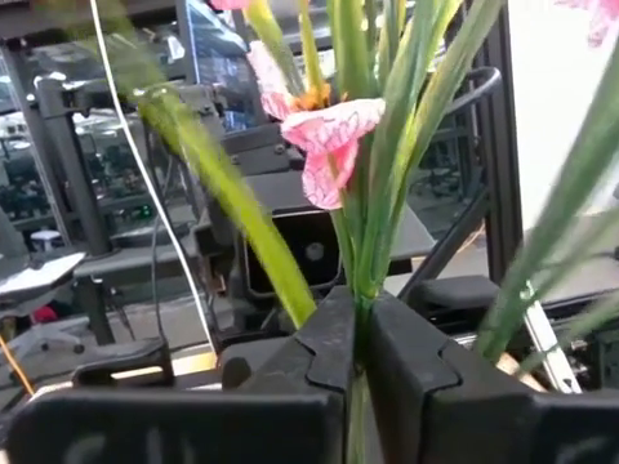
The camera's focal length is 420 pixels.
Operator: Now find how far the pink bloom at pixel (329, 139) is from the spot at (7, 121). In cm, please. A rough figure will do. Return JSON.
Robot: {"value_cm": 345}
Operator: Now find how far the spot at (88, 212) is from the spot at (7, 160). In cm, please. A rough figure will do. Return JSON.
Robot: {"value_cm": 251}
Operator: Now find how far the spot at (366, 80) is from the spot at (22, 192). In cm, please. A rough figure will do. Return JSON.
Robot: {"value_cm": 344}
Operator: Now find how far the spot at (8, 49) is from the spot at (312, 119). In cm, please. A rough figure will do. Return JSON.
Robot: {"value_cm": 335}
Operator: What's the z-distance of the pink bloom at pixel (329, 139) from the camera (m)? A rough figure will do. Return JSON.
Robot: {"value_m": 0.09}
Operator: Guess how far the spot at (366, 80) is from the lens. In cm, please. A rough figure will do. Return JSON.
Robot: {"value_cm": 10}
